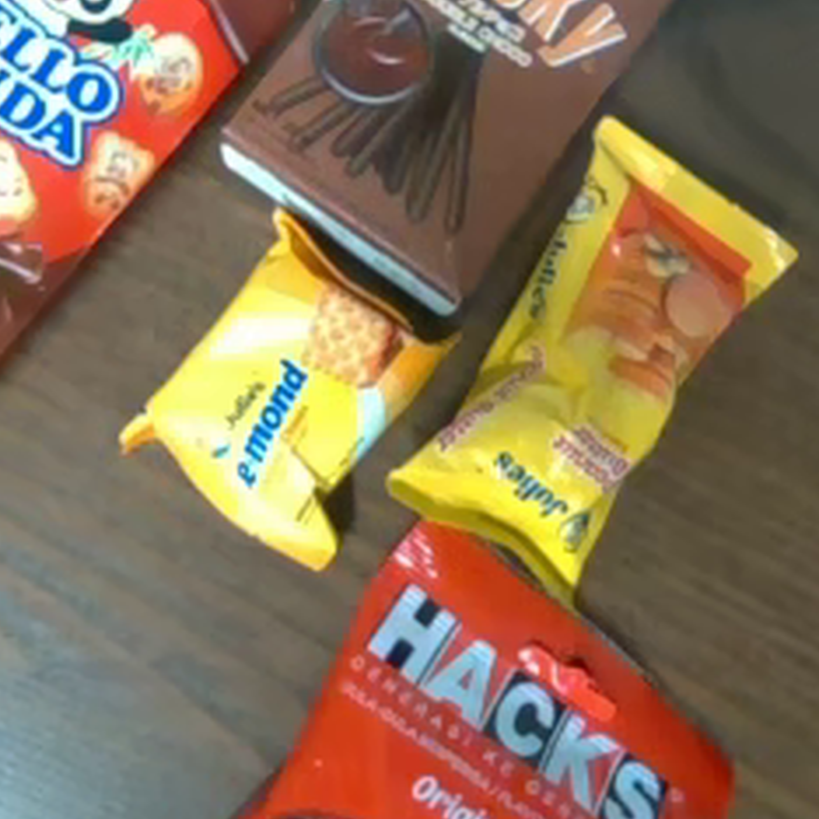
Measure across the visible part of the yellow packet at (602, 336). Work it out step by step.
Physical size ≈ 11.4 cm
Opposite edges: (473, 531), (703, 184)
Apparent size = sqrt((703 - 473)^2 + (531 - 184)^2) = 416 px
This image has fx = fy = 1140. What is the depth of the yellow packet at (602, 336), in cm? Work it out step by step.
Depth = focal length * physical size / apparent size = 1140 * 11.4 / 416 = 31.2 cm
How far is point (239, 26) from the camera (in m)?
0.289
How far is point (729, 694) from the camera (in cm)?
31.9
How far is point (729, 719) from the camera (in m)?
0.319
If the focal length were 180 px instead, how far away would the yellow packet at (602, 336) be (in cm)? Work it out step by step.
Depth = focal length * physical size / apparent size = 180 * 11.4 / 416 = 4.9 cm
